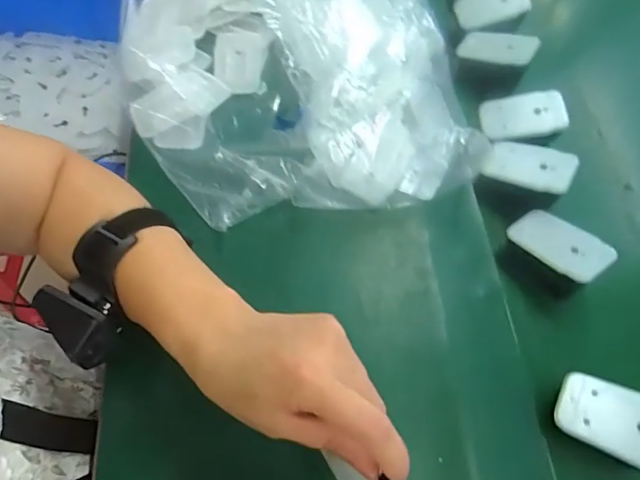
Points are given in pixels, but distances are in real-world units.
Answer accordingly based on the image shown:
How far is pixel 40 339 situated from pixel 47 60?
1.601 ft

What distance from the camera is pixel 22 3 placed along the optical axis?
701 millimetres

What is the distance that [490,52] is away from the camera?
1.450 ft

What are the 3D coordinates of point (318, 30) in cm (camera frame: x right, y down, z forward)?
(-0.1, -19.3, 42.6)

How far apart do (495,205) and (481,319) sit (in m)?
0.121

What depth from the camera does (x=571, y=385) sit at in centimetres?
30.5

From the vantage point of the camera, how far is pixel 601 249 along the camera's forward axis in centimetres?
33.2

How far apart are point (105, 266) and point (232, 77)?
231mm

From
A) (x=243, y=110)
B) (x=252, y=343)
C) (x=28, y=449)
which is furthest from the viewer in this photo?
(x=243, y=110)

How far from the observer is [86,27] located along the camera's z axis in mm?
727

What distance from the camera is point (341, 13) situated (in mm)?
433

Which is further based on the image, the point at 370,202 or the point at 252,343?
the point at 370,202

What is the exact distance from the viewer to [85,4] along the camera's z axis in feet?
2.306

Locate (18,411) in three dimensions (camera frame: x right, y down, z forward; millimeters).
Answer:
(-201, 114, 292)

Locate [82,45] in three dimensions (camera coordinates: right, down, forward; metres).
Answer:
(-0.381, -0.311, 0.729)

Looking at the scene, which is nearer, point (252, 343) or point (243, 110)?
point (252, 343)

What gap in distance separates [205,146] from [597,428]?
349 mm

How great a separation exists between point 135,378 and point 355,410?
172 millimetres

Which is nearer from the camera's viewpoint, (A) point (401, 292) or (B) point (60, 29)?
(A) point (401, 292)

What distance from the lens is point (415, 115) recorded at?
0.404m

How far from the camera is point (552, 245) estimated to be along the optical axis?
0.341 meters

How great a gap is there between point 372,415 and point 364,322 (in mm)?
139

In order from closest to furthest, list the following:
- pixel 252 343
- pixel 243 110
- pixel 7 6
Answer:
pixel 252 343
pixel 243 110
pixel 7 6
